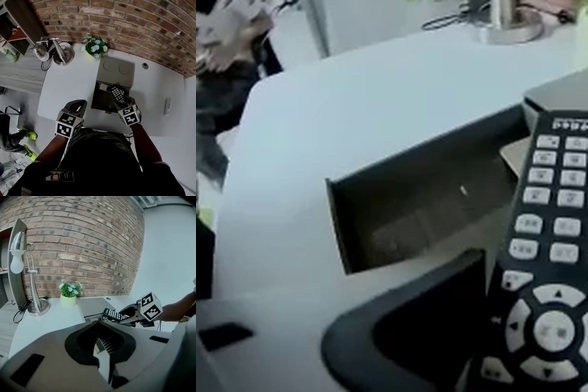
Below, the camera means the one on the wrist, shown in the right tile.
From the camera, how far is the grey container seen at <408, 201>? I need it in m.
0.250 m.

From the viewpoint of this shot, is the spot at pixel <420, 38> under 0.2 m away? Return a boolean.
False

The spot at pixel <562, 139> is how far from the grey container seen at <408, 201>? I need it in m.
0.157 m.

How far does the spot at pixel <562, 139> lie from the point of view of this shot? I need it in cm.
10.6 cm.

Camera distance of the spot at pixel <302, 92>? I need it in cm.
46.4 cm.

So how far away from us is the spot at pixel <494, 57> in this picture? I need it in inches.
15.4 in.

